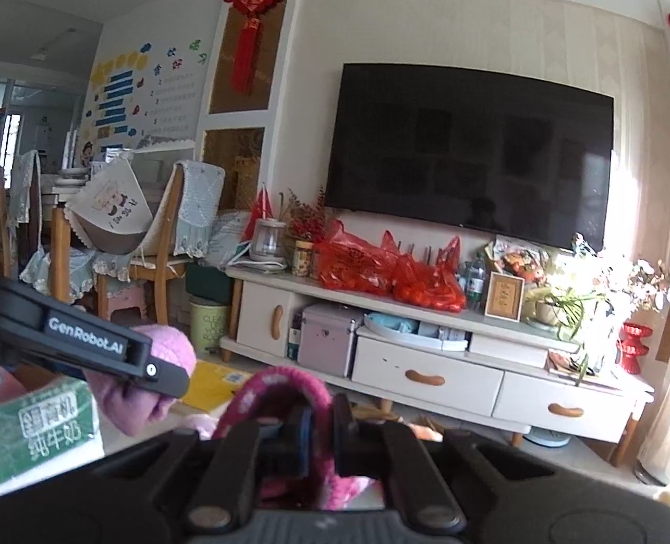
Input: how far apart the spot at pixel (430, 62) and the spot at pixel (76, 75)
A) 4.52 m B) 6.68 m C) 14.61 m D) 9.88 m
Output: A
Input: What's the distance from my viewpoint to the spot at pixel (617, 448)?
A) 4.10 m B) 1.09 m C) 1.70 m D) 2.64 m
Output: B
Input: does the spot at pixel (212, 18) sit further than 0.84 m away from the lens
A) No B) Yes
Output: B
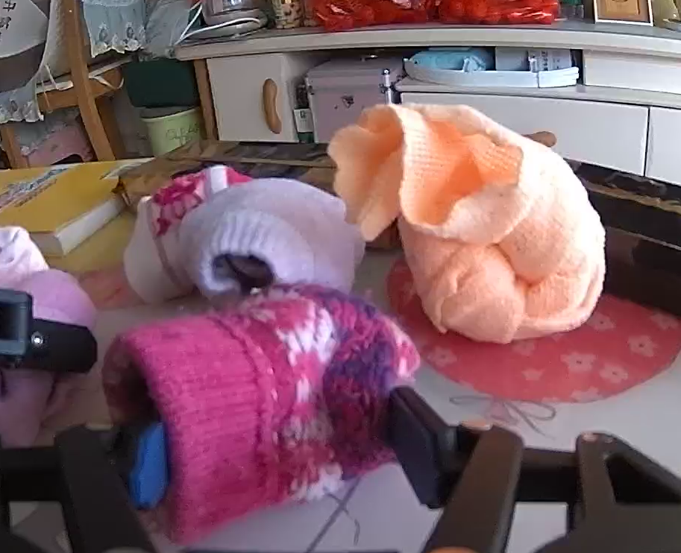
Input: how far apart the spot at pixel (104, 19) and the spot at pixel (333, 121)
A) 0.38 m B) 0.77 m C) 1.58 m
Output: B
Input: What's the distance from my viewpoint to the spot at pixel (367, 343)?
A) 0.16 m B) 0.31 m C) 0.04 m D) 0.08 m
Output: A
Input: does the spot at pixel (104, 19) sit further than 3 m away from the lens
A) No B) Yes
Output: A
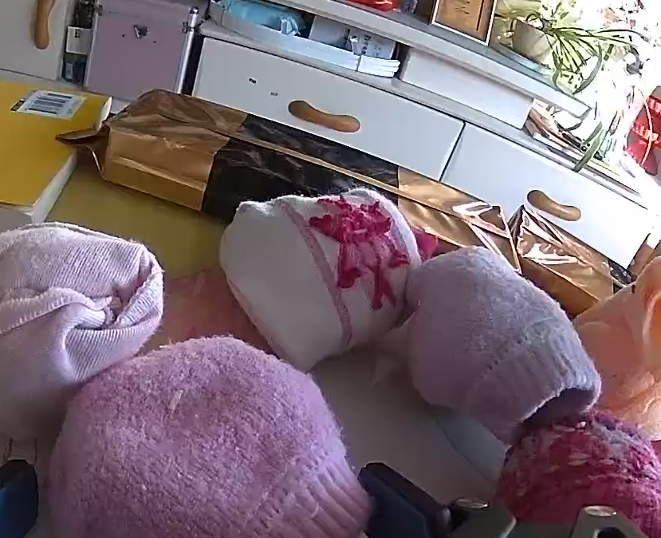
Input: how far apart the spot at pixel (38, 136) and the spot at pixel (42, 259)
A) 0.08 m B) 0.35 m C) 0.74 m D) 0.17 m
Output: D
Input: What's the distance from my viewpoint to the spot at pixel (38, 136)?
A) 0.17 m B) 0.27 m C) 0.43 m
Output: B
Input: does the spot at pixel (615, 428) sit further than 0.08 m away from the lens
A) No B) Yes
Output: B
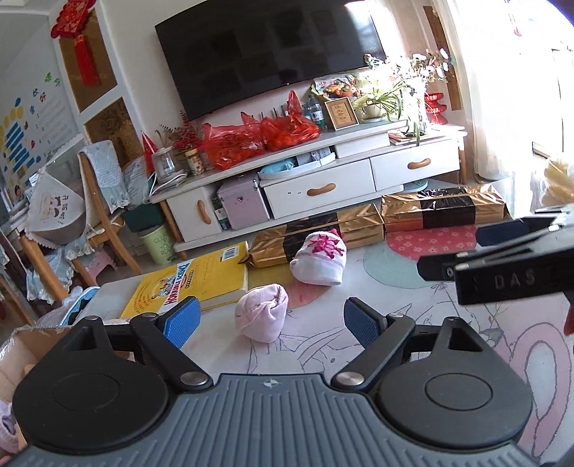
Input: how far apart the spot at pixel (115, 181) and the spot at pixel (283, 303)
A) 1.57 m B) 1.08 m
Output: A
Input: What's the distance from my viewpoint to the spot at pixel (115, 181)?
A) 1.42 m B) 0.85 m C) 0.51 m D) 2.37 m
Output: A
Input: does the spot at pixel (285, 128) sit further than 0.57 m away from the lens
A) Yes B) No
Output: A
